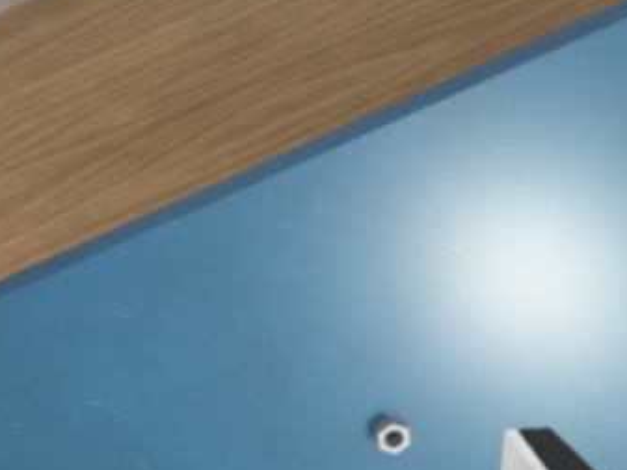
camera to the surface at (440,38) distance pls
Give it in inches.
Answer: 42.0 inches.
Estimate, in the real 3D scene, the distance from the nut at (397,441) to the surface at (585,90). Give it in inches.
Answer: 7.9 inches.
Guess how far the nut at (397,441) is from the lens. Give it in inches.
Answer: 16.7 inches.
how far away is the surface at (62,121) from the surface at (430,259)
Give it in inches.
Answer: 29.8 inches.
